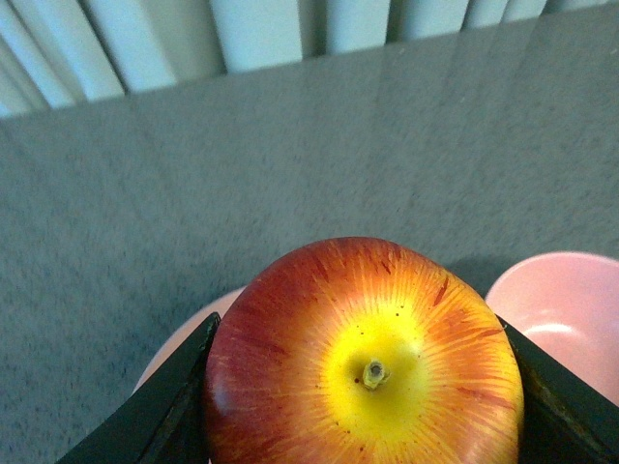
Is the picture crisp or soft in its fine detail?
The picture is somewhat soft, with little fine detail in the background.
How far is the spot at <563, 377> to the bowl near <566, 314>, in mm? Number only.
219
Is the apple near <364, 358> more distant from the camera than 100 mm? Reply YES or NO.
NO.
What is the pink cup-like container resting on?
It is resting on a dark grey surface.
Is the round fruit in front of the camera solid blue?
No, the fruit is red and yellow.
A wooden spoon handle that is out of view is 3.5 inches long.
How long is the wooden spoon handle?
The wooden spoon handle is 3.5 inches long.
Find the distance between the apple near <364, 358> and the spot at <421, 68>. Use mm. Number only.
453
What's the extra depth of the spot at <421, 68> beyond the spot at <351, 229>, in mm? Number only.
134
